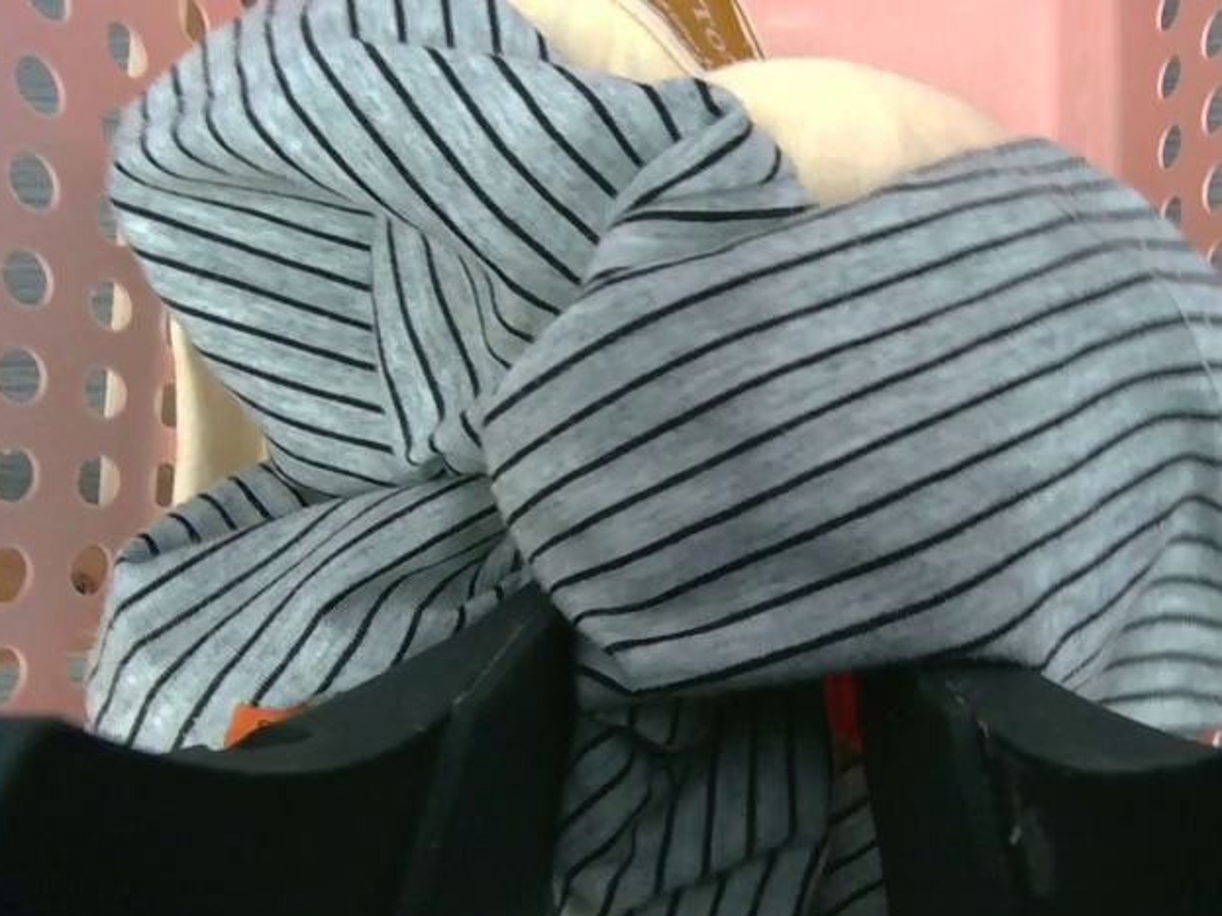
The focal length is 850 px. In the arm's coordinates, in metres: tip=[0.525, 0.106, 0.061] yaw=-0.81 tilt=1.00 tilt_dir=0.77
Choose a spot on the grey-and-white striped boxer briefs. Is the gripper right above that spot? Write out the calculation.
Grey-and-white striped boxer briefs: pixel (854, 393)
Going straight down, the gripper lands at: (714, 584)
Offset right in the image ≈ 0.017 m
Offset up in the image ≈ 0.021 m
Image right, in the arm's axes = (cos(yaw), sin(yaw)) = (cos(-0.81), sin(-0.81)) = (0.689, -0.724)
Image up, in the arm's axes = (-sin(yaw), cos(yaw)) = (0.724, 0.689)
Move = offset right × image right + offset up × image up = 0.017 × (0.689, -0.724) + 0.021 × (0.724, 0.689) = (0.027, 0.002) m
New position = tip + move = (0.525, 0.106) + (0.027, 0.002) = (0.552, 0.108) m
Distance to move = √(0.027² + 0.002²) = 0.027 m
Lined up (within 0.02 m)? 0.027 ≥ 0.02, so no
